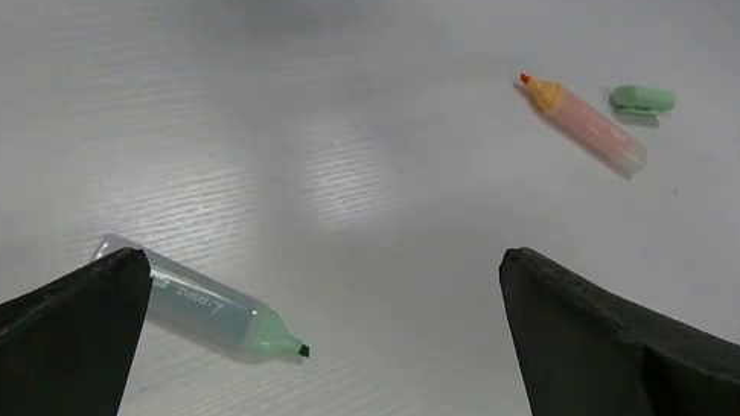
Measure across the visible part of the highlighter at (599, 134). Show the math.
Real span ≈ 10.2 cm
Endpoints: (521, 77), (643, 166)
Span in pixels = √((643 − 521)² + (166 − 77)²) = 151 px
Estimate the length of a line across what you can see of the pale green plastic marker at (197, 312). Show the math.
Real span ≈ 2.2 cm
Endpoints: (189, 329), (212, 281)
Span in pixels = √((212 − 189)² + (329 − 281)²) = 53 px
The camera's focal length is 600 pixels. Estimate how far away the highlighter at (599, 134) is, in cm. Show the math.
Depth = focal length × real span ÷ span in pixels = 600 × 10.2 ÷ 151 = 40.5 cm
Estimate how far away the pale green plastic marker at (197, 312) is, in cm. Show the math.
Depth = focal length × real span ÷ span in pixels = 600 × 2.2 ÷ 53 = 24.9 cm
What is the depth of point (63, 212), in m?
0.26
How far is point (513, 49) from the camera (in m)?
0.41
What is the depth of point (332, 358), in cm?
27.7
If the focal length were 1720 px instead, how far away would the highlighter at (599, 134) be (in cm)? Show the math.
Depth = focal length × real span ÷ span in pixels = 1720 × 10.2 ÷ 151 = 116.2 cm
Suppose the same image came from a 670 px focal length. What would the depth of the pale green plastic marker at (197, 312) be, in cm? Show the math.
Depth = focal length × real span ÷ span in pixels = 670 × 2.2 ÷ 53 = 27.8 cm
